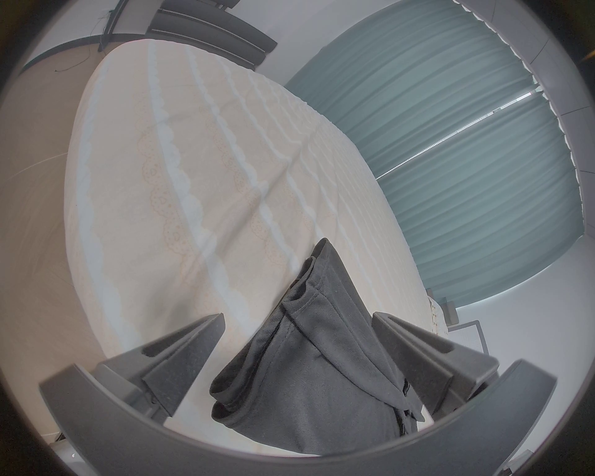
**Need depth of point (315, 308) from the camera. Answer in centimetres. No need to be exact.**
13 cm.

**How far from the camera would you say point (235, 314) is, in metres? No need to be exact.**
0.10 m.

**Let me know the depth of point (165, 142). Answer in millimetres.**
104 mm.

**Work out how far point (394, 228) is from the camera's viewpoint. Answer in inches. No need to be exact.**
33 in.

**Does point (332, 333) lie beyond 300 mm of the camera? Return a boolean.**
False

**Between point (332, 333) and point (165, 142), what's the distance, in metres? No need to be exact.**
0.23 m.

